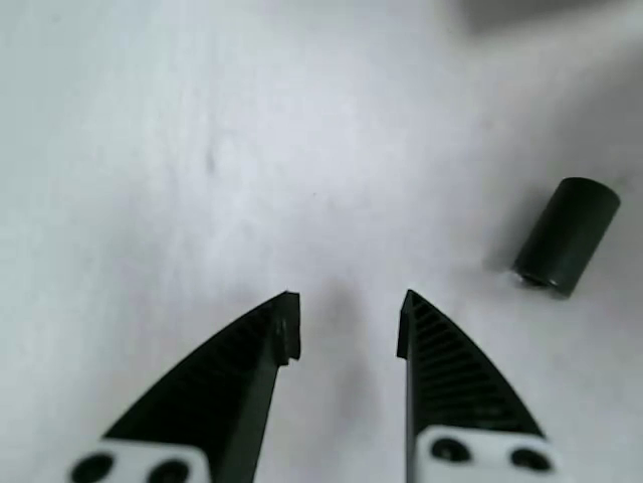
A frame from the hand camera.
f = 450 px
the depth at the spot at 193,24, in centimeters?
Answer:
approx. 21.3 centimeters
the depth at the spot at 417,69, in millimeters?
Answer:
approx. 177 millimeters
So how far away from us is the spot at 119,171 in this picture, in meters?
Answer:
approx. 0.198 meters
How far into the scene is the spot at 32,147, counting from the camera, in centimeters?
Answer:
approx. 21.5 centimeters
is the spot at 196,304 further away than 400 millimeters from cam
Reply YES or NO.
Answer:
NO
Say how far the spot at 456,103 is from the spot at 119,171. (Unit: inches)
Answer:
approx. 5.6 inches
